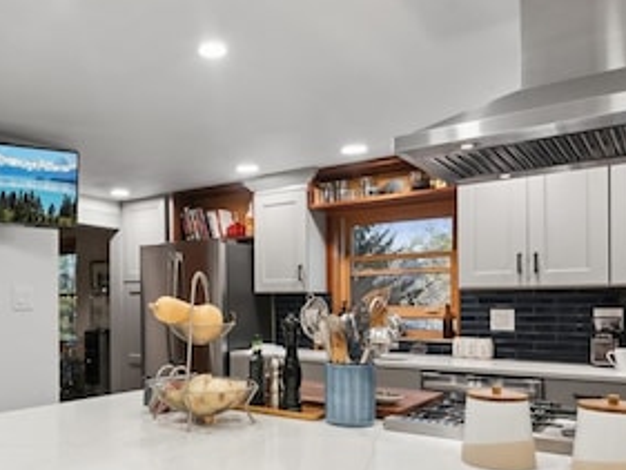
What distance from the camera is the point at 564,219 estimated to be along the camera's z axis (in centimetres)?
392

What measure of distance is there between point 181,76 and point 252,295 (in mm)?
2524

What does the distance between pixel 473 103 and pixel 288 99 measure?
35.8 inches

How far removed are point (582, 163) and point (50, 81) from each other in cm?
210

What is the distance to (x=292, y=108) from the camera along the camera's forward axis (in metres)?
3.31

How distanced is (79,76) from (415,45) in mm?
1392

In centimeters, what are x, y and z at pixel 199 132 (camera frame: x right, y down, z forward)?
(-68, -59, 362)

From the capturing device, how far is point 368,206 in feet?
16.0

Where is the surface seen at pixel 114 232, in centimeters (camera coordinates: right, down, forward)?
(-183, -2, 551)

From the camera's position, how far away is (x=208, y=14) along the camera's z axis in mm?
2203

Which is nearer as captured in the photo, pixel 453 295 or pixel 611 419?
pixel 611 419

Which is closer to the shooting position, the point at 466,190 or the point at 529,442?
the point at 529,442

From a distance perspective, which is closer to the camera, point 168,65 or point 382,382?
point 168,65

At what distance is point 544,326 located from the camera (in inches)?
162

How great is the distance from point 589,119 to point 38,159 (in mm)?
2807

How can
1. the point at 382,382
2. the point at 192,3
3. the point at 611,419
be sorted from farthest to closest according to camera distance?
1. the point at 382,382
2. the point at 192,3
3. the point at 611,419

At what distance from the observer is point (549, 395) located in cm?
359

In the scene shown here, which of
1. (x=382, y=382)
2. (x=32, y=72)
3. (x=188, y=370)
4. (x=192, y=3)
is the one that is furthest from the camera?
(x=382, y=382)

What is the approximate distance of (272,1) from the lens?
2157 millimetres

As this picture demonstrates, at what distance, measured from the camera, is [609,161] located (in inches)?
83.3

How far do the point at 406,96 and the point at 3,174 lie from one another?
84.4 inches

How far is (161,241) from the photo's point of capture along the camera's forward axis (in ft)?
17.5

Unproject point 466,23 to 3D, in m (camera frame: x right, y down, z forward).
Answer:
(0.51, -0.74, 2.43)
